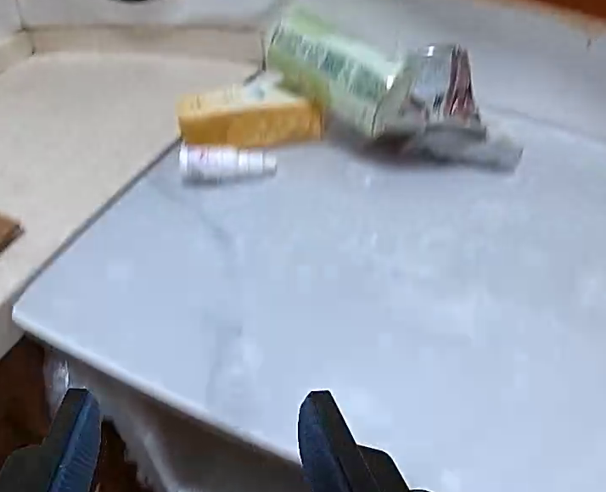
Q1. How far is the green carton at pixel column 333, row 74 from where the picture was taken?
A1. Approximately 37 cm.

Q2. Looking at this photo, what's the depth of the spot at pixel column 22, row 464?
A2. The spot at pixel column 22, row 464 sits about 8 cm away.

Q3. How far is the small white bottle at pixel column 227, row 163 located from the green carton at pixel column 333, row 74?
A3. 10 cm

